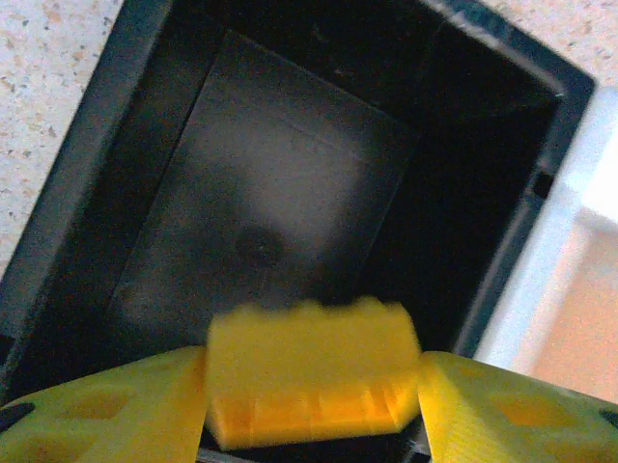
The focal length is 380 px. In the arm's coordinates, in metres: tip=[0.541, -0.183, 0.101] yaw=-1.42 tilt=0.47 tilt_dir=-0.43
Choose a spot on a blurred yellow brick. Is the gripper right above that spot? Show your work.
Blurred yellow brick: pixel (309, 371)
Spot straight below the gripper: (314, 368)
Error right in the picture: about -0.005 m
Error up in the picture: about 0.006 m
Picture right, in the arm's axes = (cos(yaw), sin(yaw)) = (cos(-1.42), sin(-1.42)) = (0.150, -0.989)
Picture up, in the arm's axes = (-sin(yaw), cos(yaw)) = (0.989, 0.150)
Move = error right * picture right + error up * picture up = -0.005 * (0.150, -0.989) + 0.006 * (0.989, 0.150) = (0.005, 0.006) m
New position = tip + move = (0.541, -0.183) + (0.005, 0.006) = (0.546, -0.177) m
Distance to move = sqrt(0.005^2 + 0.006^2) = 0.008 m
Lined up (within 0.02 m)? 0.008 < 0.02, so yes
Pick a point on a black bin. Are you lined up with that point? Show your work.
Black bin: pixel (261, 183)
Spot straight below the gripper: (314, 368)
Error right in the picture: about -0.003 m
Error up in the picture: about 0.048 m
Picture right, in the arm's axes = (cos(yaw), sin(yaw)) = (cos(-1.42), sin(-1.42)) = (0.150, -0.989)
Picture up, in the arm's axes = (-sin(yaw), cos(yaw)) = (0.989, 0.150)
Move = error right * picture right + error up * picture up = -0.003 * (0.150, -0.989) + 0.048 * (0.989, 0.150) = (0.047, 0.010) m
New position = tip + move = (0.541, -0.183) + (0.047, 0.010) = (0.588, -0.173) m
Distance to move = sqrt(0.047^2 + 0.010^2) = 0.048 m
Lined up (within 0.02 m)? 0.048 >= 0.02, so no
